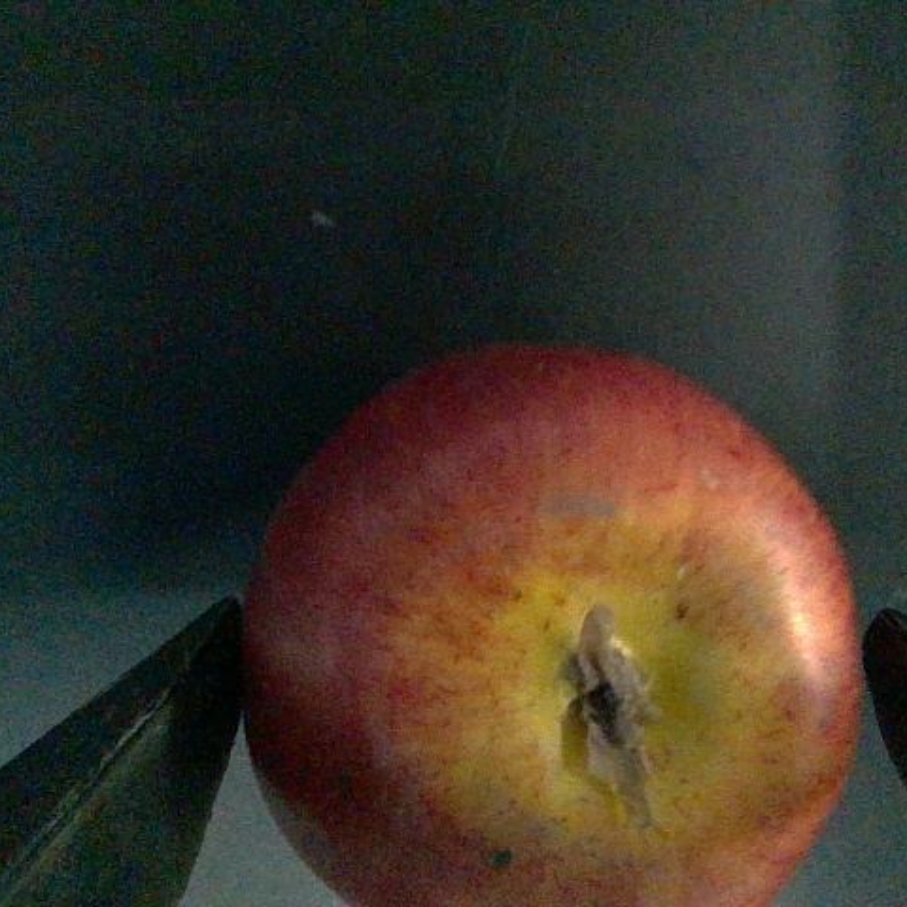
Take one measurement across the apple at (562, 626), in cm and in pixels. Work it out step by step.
Real size ~ 6.8 cm
Edges: (246, 626), (856, 626)
Size in pixels = 856 - 246 = 610 px
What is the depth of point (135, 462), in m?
0.13
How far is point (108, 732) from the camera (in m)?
0.07
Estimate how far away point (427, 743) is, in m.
0.07
